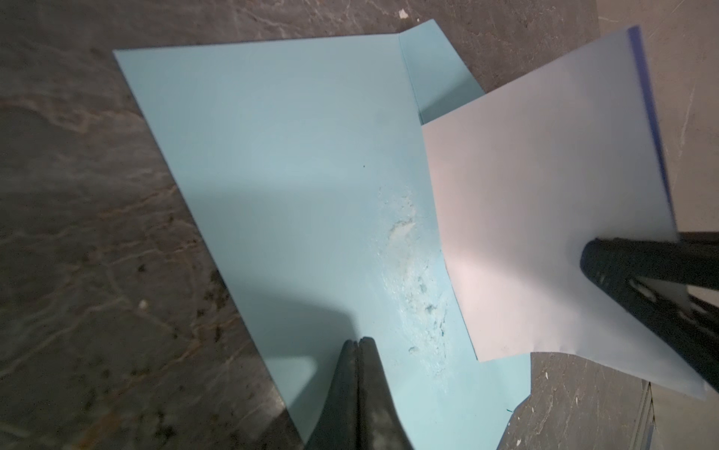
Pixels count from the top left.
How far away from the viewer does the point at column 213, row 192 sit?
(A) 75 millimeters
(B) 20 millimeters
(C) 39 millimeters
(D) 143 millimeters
A
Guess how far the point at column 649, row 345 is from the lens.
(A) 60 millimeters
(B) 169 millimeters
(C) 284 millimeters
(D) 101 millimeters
D
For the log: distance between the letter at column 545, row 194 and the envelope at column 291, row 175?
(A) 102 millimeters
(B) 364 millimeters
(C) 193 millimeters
A
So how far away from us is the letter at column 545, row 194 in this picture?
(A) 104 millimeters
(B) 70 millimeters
A
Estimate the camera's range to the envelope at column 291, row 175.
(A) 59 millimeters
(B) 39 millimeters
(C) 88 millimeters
C
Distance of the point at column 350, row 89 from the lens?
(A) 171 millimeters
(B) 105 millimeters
B
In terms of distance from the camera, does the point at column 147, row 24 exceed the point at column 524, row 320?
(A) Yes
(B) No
B
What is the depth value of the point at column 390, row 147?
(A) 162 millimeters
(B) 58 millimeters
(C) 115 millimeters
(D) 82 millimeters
C
